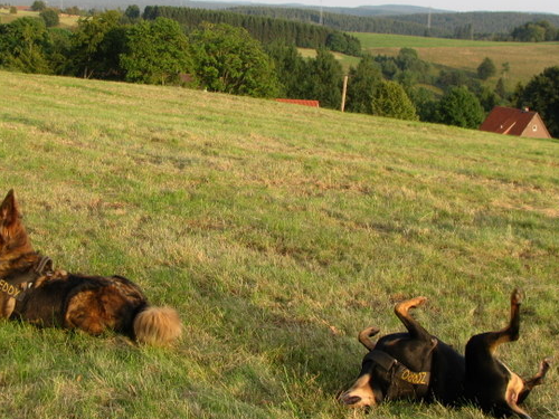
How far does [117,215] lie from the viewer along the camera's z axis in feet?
28.3

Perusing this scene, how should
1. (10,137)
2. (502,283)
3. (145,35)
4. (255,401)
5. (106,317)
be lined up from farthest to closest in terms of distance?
(145,35) → (10,137) → (502,283) → (106,317) → (255,401)

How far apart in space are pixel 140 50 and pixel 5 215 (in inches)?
2281

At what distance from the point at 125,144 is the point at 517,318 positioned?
12303 mm

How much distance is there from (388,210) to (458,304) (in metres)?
4.09

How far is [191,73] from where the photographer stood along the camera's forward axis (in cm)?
6434

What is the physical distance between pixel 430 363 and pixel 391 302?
211cm

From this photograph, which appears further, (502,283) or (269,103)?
(269,103)

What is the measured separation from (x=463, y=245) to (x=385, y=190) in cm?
363

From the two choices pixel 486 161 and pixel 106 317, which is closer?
pixel 106 317

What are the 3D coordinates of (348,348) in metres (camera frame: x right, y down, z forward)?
(0.54, 1.10, 5.09)

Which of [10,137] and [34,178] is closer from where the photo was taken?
[34,178]

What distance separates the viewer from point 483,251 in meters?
8.38

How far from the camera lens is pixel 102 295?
493cm

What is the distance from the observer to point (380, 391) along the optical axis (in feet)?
13.6

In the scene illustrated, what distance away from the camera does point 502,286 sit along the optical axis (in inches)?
277

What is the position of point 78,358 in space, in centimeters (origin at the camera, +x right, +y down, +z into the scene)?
(-144, 107, 447)

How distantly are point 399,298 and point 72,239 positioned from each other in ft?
12.2

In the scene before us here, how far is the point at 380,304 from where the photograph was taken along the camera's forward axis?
6162 millimetres

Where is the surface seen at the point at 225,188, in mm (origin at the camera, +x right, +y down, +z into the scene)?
(-943, -367, 10964)

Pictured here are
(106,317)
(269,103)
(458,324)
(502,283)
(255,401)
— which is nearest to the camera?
(255,401)

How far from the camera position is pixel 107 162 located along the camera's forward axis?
40.8 feet

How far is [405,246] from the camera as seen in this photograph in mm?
8278
